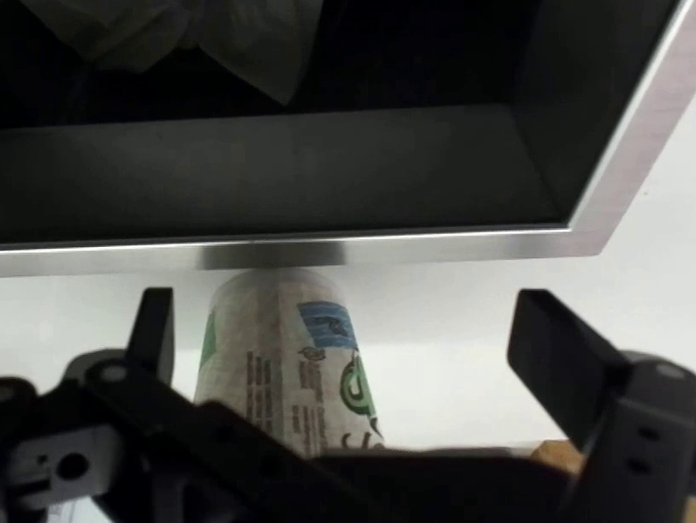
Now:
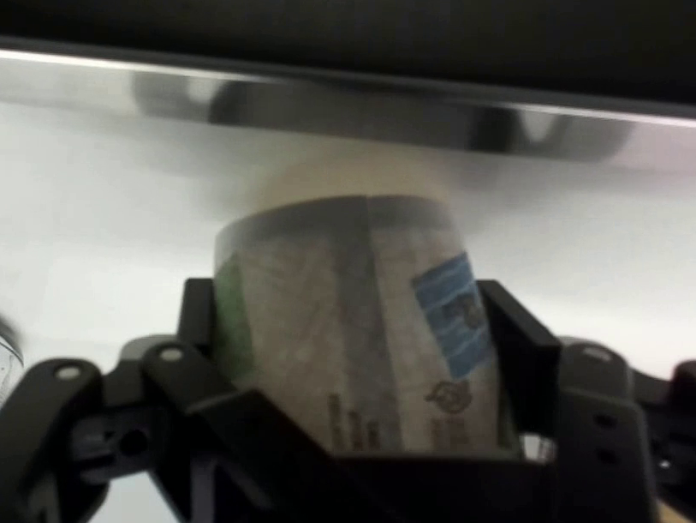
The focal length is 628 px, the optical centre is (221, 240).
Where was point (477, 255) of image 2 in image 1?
[361, 326]
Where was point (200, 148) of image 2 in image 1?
[185, 284]
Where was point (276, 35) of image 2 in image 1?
[211, 222]
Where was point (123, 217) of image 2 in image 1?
hidden
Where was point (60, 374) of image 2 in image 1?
on the gripper
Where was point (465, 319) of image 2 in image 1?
moved
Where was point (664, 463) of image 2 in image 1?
on the gripper
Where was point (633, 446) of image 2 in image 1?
on the gripper
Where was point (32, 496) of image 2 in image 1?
on the gripper
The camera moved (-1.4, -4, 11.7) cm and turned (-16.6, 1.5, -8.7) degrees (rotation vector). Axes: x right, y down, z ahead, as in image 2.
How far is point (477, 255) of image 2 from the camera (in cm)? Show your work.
Same point in image 1: (361, 326)
Lens distortion: small
With the camera's turn undone = (361, 326) rotated by (16.6, -1.5, 8.7) degrees = (343, 162)
Parallax in x = 343 - 477 = -134 px
Pixels from centre = 343 - 221 = 122 px
Depth = (focal length × move right - pixels from centre × move ahead) / parallax = (628 × (-1.4) - 122 × 11.7) / (-134) = (-879.2 - 1427.4) / (-134) = -2306.6 / (-134) = 17.2 cm
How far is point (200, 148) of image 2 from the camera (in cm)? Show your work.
Same point in image 1: (185, 284)
Lens distortion: small
With the camera's turn undone = (185, 284) rotated by (16.6, -1.5, 8.7) degrees = (175, 93)
Parallax in y = 93 - 148 = -55 px
Pixels from centre = 93 - 240 = -147 px
Depth = (focal length × move down - pixels from centre × move ahead) / parallax = (628 × (-4) - (-147) × 11.7) / (-55) = (-2512 - (-1719.9)) / (-55) = -792.1 / (-55) = 14.4 cm
